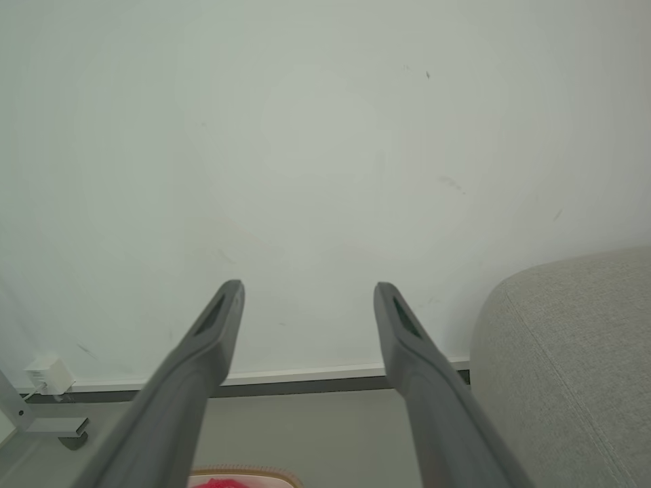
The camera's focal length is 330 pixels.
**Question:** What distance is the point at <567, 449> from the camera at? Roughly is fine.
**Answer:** 25 centimeters

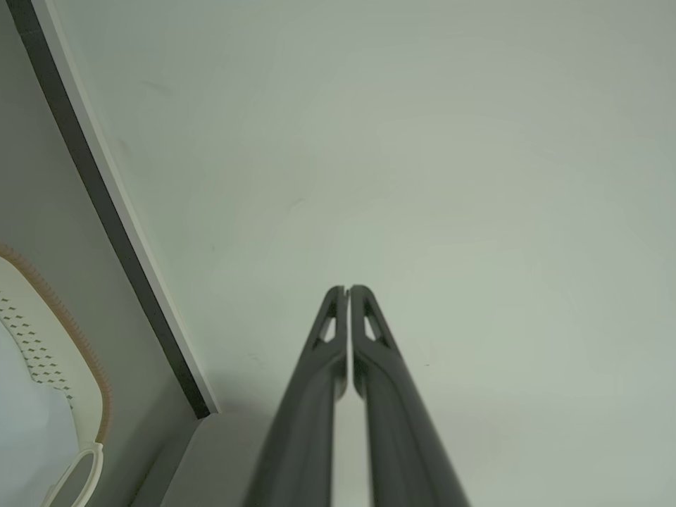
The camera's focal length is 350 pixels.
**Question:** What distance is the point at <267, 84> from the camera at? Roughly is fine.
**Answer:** 48 centimeters

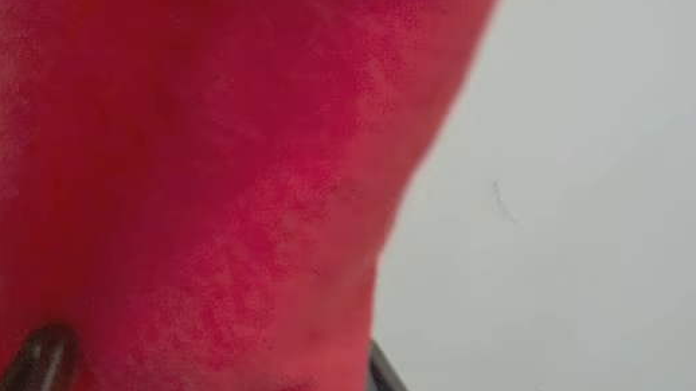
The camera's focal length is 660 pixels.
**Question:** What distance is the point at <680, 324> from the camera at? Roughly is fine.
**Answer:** 52 centimeters

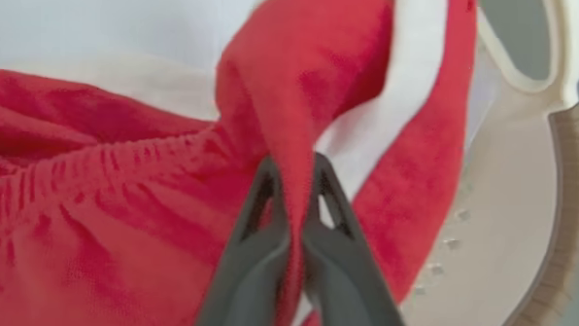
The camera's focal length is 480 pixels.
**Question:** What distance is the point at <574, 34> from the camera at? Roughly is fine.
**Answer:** 15 centimeters

